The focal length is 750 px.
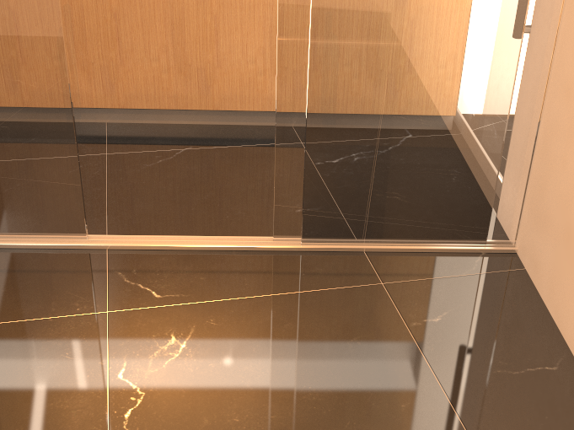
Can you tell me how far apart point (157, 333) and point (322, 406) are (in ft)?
2.07

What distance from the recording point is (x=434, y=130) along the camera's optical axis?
2.76 m

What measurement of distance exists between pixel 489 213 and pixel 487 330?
0.56 meters

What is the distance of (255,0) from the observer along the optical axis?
3736 mm

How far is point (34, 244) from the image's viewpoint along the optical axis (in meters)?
2.94

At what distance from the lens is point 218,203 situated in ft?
10.9

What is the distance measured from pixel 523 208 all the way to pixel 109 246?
5.37ft

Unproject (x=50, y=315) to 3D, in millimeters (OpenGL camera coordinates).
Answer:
(-809, -344, -2575)

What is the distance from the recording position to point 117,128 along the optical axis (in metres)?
4.02

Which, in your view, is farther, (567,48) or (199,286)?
(199,286)

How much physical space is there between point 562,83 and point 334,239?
1031mm

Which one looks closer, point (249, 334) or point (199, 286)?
point (249, 334)

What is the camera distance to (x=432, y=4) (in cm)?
253

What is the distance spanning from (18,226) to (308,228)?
1.13m

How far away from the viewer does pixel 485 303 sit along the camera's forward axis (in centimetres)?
270

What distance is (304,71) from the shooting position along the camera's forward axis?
2667 mm

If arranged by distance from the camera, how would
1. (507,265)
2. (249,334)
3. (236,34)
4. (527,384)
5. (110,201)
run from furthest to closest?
(236,34) > (110,201) > (507,265) > (249,334) > (527,384)

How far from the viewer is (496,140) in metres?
2.78

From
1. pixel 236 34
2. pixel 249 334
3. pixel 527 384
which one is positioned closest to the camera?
pixel 527 384

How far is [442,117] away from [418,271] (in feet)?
1.96

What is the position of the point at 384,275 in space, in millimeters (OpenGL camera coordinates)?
(373, -230, -2845)

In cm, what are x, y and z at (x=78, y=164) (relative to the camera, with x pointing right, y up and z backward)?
(-78, 19, -283)

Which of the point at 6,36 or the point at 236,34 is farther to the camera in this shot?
the point at 236,34
